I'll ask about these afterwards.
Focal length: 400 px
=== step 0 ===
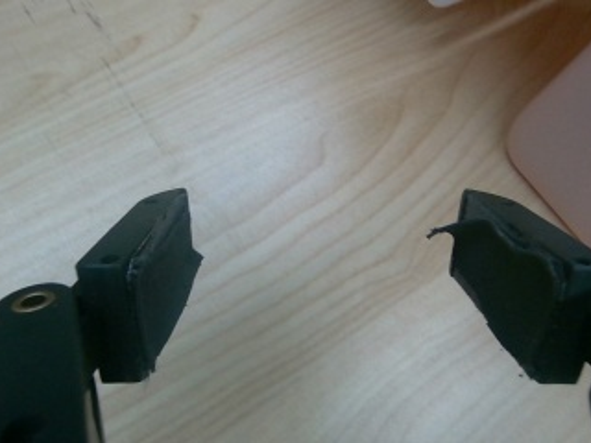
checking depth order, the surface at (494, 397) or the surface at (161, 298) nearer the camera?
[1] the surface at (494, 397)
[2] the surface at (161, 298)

2

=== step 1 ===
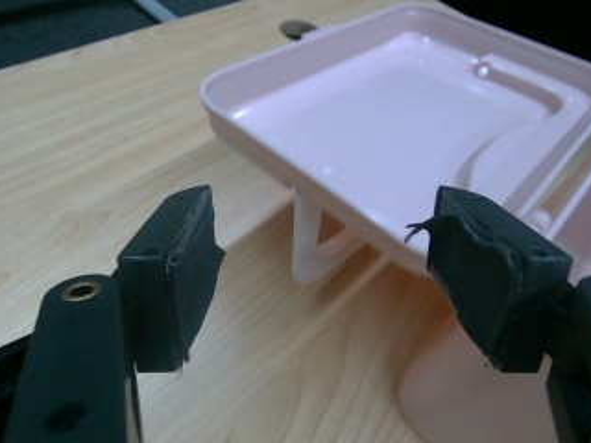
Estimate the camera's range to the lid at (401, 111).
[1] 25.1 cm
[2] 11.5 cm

1

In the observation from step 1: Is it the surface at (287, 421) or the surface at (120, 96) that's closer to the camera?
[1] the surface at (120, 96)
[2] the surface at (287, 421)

2

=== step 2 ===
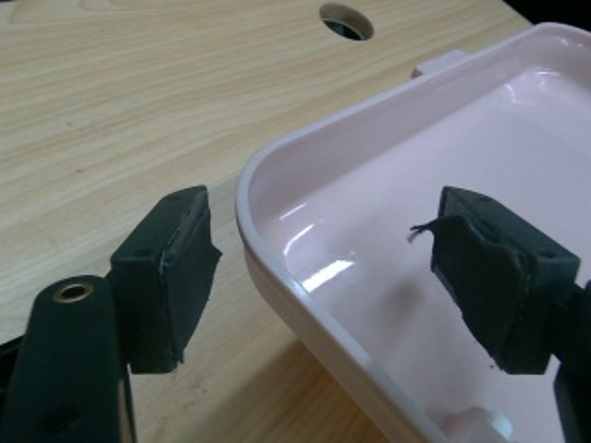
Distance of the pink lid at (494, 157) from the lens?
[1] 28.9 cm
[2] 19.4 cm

2

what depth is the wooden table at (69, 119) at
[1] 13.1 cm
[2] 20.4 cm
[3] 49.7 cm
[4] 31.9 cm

2

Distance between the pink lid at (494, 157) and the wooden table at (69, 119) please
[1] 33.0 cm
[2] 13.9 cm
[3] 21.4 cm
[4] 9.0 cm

3

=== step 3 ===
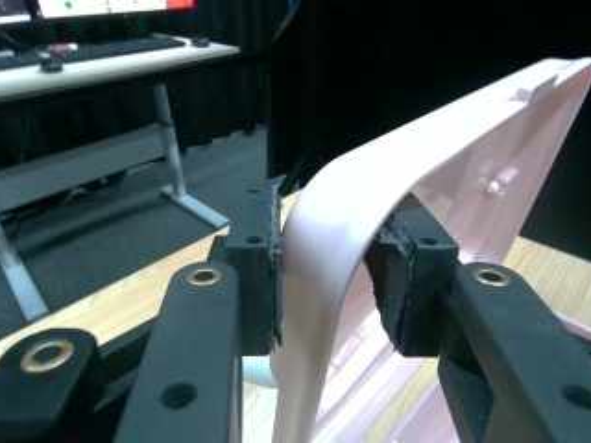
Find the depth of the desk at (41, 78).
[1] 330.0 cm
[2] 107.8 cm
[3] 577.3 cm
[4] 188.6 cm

2

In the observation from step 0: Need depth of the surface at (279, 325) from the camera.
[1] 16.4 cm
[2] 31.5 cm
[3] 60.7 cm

1

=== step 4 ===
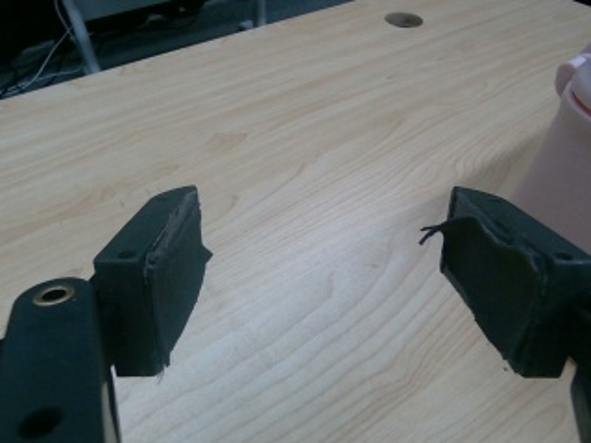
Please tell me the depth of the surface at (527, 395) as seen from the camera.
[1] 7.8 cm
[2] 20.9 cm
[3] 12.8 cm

2

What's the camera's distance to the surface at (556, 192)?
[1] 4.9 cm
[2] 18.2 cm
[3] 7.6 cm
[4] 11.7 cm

2

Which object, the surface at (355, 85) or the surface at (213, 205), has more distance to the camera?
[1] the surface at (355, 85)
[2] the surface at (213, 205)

1

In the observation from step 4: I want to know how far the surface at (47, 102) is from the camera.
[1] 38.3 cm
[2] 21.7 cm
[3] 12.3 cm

1

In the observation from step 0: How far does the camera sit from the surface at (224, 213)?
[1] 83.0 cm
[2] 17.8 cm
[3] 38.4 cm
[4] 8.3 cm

2

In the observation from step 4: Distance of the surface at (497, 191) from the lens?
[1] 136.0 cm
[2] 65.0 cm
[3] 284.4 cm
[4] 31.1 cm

4

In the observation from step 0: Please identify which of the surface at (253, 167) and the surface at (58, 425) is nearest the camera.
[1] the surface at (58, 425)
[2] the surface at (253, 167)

1

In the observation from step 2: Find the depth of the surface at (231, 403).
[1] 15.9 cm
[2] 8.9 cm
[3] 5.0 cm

1

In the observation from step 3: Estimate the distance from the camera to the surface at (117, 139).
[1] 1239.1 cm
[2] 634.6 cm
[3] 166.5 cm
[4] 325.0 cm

3

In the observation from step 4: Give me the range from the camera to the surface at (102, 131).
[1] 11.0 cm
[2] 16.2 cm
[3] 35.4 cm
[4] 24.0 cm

3

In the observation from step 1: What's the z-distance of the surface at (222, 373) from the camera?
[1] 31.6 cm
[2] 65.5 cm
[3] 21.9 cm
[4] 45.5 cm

3

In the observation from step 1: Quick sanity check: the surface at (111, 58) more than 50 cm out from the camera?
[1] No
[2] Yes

1

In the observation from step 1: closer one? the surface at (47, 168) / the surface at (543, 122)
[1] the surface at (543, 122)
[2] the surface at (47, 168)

1

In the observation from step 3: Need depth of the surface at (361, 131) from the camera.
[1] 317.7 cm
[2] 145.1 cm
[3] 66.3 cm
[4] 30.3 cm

2

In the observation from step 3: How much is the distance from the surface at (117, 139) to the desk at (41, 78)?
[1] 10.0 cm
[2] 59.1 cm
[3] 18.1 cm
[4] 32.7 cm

2

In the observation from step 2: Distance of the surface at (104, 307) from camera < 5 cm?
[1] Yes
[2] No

2

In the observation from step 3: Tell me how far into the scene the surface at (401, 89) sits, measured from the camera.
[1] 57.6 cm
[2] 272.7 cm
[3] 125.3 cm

3

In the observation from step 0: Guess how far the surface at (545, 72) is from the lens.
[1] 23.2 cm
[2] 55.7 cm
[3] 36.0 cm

1

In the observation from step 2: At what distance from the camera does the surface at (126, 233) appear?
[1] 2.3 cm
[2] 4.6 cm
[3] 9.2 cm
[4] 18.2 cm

4

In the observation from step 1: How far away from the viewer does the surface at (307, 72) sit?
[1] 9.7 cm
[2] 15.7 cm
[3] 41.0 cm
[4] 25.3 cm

4

